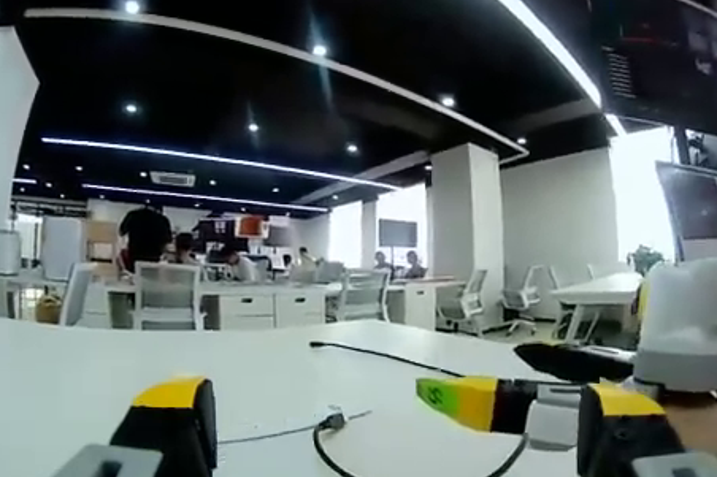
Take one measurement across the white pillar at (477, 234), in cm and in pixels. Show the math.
Physical span ≈ 99.9 cm
Edge pixels: (433, 236), (501, 234)
Span in the image = sqrt((501 - 433)^2 + (236 - 234)^2) = 68 px
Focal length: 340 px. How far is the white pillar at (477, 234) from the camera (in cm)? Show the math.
Depth = focal length * physical span / span in the image = 340 * 99.9 / 68 = 499.5 cm
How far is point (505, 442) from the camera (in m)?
0.288
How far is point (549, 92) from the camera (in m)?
3.622
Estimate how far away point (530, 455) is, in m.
0.253
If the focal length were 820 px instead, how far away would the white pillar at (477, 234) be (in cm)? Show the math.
Depth = focal length * physical span / span in the image = 820 * 99.9 / 68 = 1204.7 cm
